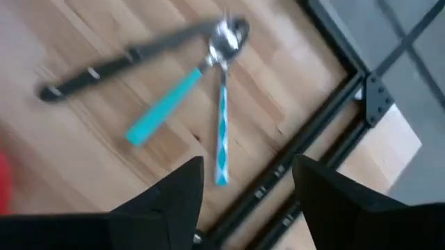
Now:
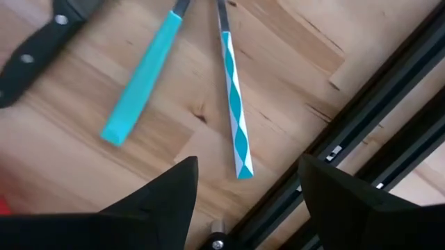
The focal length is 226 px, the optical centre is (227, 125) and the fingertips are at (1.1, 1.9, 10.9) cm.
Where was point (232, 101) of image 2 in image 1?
[221, 128]
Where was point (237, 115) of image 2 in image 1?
[222, 138]
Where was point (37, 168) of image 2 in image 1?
[49, 158]
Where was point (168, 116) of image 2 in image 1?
[175, 133]
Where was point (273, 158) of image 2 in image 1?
[240, 174]
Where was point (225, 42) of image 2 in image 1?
[222, 92]
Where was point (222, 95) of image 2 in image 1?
[214, 124]
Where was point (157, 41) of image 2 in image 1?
[184, 82]
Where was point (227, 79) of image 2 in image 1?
[220, 114]
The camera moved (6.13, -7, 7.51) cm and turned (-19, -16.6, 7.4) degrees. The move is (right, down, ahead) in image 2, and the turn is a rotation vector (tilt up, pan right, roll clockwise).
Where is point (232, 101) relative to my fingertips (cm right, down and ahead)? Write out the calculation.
Same point in image 1: (221, 128)
Lens distortion: small
With the camera's turn undone = (221, 128) rotated by (19, 16.6, -7.4) degrees = (285, 45)
Shift in y = 45 − 101 = -56 px
Pixels from centre = 45 − 125 = -80 px
Depth = (focal length × move down − pixels from centre × move ahead) ÷ shift = (226 × (-7) − (-80) × 7.51) ÷ (-56) = (-1582 − (-600.8)) ÷ (-56) = -981.2 ÷ (-56) = 17.5 cm
Right of the camera = (x − centre x) × depth ÷ focal length = (232 − 227) × 17.5 ÷ 226 = 0.4 cm
Down from the camera = (y − centre y) × depth ÷ focal length = (101 − 125) × 17.5 ÷ 226 = -1.9 cm
From the fingertips = (right, down, depth) − fingertips = (0.4, -1.9, 17.5) − (1.1, 1.9, 10.9) = (-0.7, -3.8, 6.6) cm
Would closing now pinch that exact spot? no
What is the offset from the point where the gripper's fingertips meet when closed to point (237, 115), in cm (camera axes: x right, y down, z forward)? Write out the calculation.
Same point in image 1: (222, 138)
Lens distortion: small
With the camera's turn undone = (222, 138) rotated by (19, 16.6, -7.4) degrees = (287, 56)
Shift in y = 56 − 115 = -59 px
Pixels from centre = 56 − 125 = -69 px
Depth = (focal length × move down − pixels from centre × move ahead) ÷ shift = (226 × (-7) − (-69) × 7.51) ÷ (-59) = (-1582 − (-518.19)) ÷ (-59) = -1063.81 ÷ (-59) = 18.0 cm
Right of the camera = (x − centre x) × depth ÷ focal length = (237 − 227) × 18.0 ÷ 226 = 0.8 cm
Down from the camera = (y − centre y) × depth ÷ focal length = (115 − 125) × 18.0 ÷ 226 = -0.8 cm
From the fingertips = (right, down, depth) − fingertips = (0.8, -0.8, 18.0) − (1.1, 1.9, 10.9) = (-0.3, -2.7, 7.1) cm
Would closing now pinch that exact spot? no
